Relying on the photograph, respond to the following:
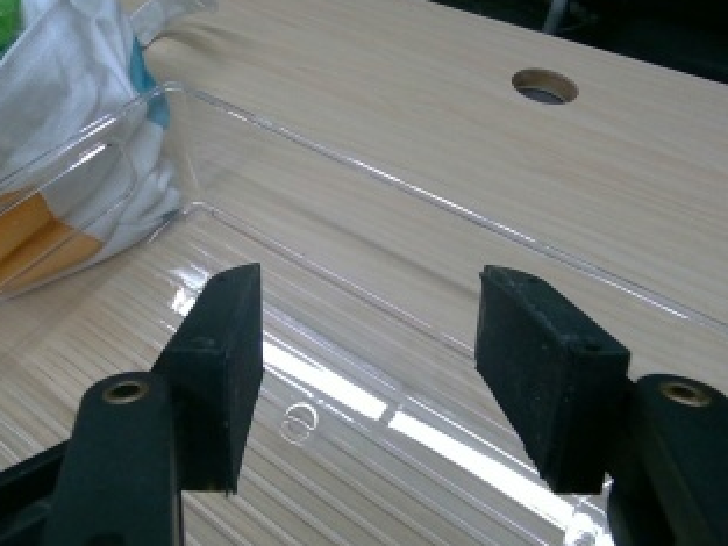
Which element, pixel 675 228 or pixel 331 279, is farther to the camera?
pixel 675 228

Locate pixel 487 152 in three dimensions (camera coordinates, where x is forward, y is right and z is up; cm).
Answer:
(33.8, 8.0, 7.9)

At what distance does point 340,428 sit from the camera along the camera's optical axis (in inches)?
8.37

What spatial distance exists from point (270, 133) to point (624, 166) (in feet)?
0.761

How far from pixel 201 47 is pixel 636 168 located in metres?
0.332

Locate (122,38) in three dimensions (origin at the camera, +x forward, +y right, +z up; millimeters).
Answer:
(253, -126, 123)

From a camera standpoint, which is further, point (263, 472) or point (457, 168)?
point (457, 168)

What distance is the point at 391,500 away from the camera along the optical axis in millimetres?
197

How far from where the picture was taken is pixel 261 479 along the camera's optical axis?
0.645 ft

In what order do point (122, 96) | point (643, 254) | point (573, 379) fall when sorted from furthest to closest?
point (643, 254) > point (122, 96) > point (573, 379)

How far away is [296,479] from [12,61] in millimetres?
193

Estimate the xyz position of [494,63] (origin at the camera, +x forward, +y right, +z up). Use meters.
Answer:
(0.410, 0.103, 0.167)

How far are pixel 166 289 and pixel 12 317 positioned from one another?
0.238 feet

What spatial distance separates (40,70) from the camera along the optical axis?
0.189m

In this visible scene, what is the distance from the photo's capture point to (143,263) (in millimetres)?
257

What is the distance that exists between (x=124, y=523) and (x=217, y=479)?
2.9cm

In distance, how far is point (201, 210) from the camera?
0.284 m

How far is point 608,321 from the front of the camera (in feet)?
0.855

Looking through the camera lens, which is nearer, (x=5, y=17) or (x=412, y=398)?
(x=412, y=398)

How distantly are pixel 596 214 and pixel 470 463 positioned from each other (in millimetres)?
177

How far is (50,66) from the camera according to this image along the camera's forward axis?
19.2 cm

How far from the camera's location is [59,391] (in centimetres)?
21.0

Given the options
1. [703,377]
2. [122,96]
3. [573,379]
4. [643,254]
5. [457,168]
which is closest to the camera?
[573,379]
